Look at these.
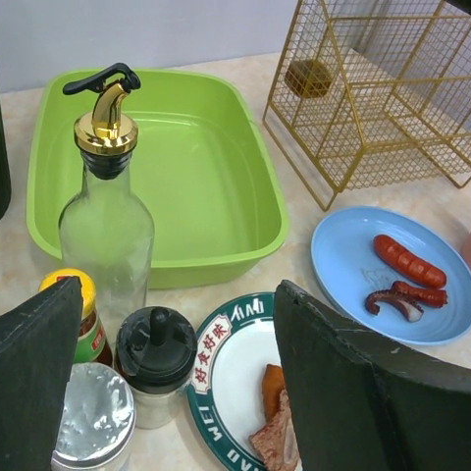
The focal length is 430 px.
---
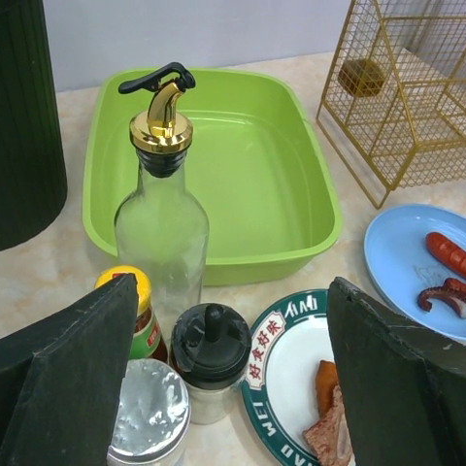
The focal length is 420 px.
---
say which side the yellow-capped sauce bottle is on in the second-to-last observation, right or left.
left
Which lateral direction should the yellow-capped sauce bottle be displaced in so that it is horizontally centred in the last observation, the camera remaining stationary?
right
